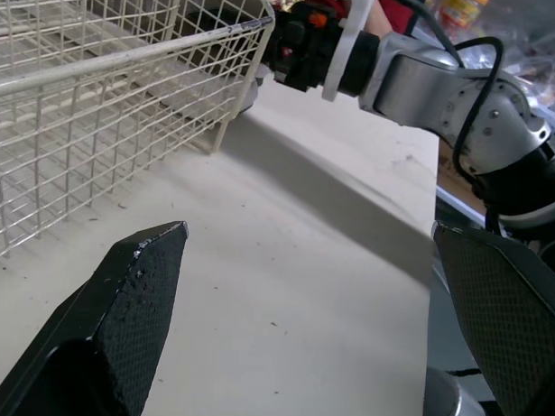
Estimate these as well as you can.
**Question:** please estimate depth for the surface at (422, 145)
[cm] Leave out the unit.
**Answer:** 46.6

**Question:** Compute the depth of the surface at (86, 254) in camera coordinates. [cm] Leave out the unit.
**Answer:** 18.1

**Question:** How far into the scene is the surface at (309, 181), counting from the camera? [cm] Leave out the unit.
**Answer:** 30.6

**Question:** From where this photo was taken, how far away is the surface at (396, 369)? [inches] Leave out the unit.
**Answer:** 8.4

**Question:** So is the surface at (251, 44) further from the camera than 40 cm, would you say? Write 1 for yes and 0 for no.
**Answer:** 0

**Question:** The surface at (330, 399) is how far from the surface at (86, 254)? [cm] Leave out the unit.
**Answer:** 14.7

